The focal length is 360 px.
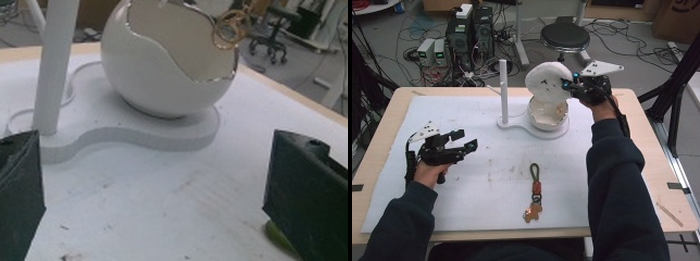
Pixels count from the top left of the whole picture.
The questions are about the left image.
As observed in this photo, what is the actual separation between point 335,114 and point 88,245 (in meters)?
0.536

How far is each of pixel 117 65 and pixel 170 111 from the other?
0.215 feet

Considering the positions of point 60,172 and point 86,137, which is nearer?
point 60,172

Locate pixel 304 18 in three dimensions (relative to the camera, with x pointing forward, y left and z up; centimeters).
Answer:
(422.7, -140.3, 121.3)

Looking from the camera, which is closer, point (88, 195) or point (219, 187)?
point (88, 195)

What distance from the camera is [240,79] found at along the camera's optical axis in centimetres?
60.8

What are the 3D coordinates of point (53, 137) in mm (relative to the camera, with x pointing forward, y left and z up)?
(275, 96, -6)

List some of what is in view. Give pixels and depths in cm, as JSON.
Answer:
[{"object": "bowl", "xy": [167, 60], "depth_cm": 30.3}]

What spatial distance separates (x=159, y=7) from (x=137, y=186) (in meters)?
0.184

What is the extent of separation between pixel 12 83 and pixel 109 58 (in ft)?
0.357

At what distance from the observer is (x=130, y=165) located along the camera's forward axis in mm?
300

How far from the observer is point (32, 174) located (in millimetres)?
93

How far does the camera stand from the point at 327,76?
12.181 feet

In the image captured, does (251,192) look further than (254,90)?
No

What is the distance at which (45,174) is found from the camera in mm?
255

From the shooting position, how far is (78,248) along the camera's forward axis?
8.24 inches

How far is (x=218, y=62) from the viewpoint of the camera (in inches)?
15.43

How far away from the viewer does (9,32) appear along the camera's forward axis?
2233 millimetres
